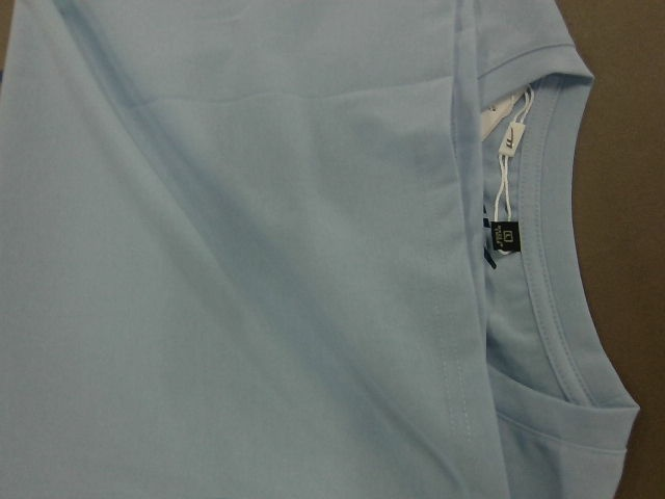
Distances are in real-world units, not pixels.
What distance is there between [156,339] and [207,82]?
157 millimetres

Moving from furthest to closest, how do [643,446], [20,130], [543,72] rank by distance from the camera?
1. [20,130]
2. [543,72]
3. [643,446]

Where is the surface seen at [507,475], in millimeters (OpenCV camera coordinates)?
(79, 104, 219)

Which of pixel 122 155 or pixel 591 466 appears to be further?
pixel 122 155

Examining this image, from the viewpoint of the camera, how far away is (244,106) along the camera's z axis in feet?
0.94

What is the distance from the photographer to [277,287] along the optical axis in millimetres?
259

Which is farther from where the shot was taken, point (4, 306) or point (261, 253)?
point (4, 306)

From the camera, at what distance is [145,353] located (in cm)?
27.0

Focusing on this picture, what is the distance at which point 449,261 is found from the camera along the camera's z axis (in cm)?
24.3

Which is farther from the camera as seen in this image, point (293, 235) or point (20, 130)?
point (20, 130)

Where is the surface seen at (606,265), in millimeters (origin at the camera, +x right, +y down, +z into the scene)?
(129, 8, 228)

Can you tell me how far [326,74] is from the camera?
280 millimetres

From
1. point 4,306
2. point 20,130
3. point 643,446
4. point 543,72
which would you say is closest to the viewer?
point 643,446

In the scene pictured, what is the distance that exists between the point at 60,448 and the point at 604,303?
297 millimetres

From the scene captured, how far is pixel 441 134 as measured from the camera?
0.26 meters

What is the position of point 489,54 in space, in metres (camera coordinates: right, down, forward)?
(0.085, -0.105, 0.260)

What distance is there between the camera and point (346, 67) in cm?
27.8

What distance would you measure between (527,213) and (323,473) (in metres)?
0.16

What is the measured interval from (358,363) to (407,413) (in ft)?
0.11

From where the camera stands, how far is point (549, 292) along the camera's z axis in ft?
0.76

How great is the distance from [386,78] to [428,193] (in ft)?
0.24

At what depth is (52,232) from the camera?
0.30 metres

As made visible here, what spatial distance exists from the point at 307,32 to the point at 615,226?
0.660 feet
